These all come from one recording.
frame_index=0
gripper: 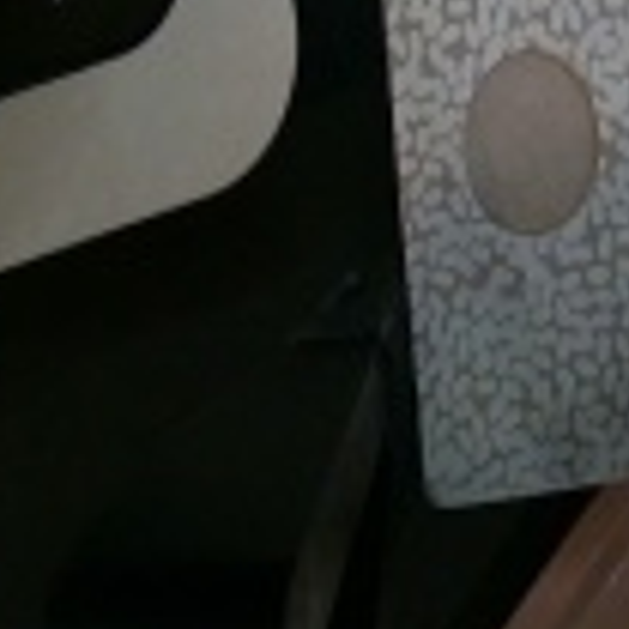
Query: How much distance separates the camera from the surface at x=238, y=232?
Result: 185 millimetres
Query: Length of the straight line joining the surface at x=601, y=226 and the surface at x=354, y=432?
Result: 41 millimetres
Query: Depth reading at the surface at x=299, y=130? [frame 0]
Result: 182 millimetres
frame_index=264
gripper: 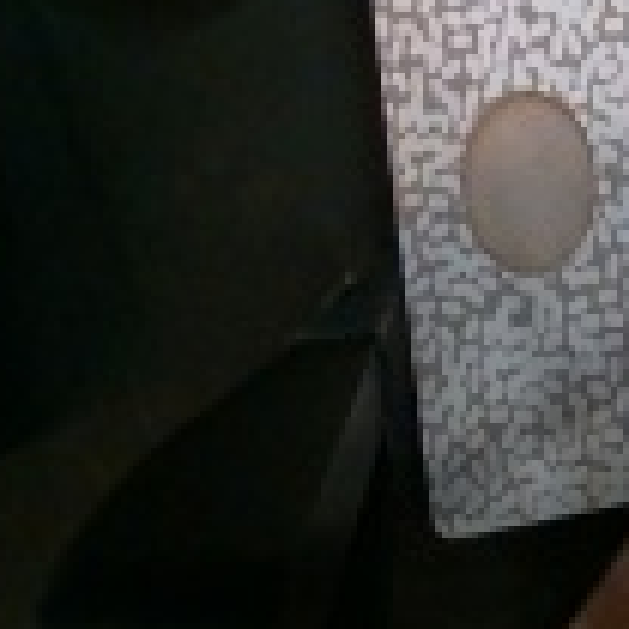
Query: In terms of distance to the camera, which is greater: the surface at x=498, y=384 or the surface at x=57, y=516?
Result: The surface at x=57, y=516
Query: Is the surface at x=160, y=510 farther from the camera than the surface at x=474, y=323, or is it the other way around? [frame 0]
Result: The surface at x=474, y=323
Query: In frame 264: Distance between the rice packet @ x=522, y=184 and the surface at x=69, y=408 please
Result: 78 millimetres
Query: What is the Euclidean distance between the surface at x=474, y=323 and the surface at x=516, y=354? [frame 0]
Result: 6 millimetres
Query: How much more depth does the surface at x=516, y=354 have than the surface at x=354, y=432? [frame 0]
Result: 23 millimetres
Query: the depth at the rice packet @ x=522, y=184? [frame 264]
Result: 119 millimetres
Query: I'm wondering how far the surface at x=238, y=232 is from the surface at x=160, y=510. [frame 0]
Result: 102 millimetres
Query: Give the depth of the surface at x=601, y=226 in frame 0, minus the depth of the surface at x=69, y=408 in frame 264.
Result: -42 millimetres
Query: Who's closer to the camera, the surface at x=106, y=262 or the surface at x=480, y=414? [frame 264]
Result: The surface at x=480, y=414
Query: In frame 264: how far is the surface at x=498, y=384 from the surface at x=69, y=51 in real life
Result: 79 millimetres
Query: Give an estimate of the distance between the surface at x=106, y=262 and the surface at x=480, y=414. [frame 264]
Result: 65 millimetres
